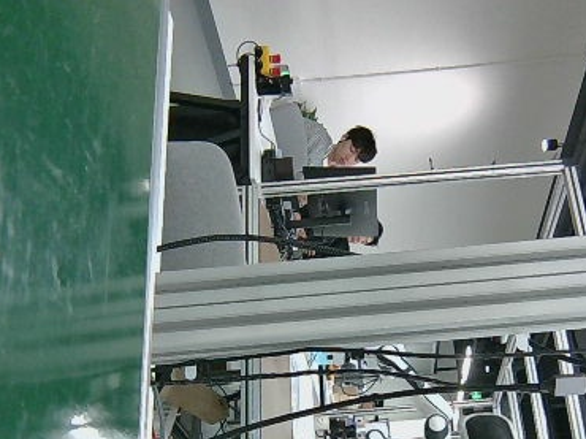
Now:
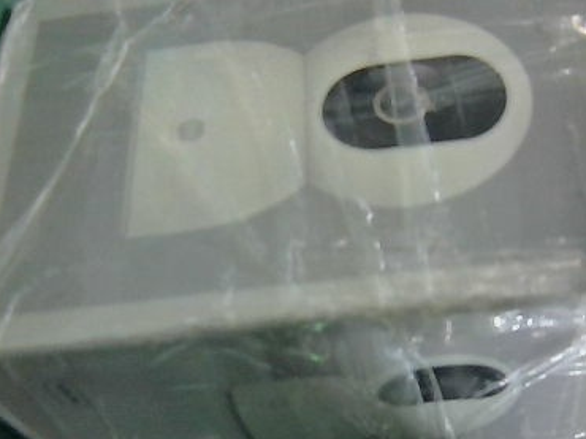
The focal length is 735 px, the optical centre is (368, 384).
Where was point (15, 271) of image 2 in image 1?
out of view
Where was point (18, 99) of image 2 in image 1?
out of view
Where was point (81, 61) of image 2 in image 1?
out of view
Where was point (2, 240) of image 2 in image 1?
out of view
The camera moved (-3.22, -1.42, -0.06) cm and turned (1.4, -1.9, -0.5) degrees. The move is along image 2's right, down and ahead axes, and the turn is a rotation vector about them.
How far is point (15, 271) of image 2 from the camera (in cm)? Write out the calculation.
Match in image 1: out of view, so can't triangulate
Depth by eye ~ 11.1 cm
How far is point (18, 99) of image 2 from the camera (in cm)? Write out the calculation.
Match in image 1: out of view, so can't triangulate
Depth by eye ~ 12.8 cm
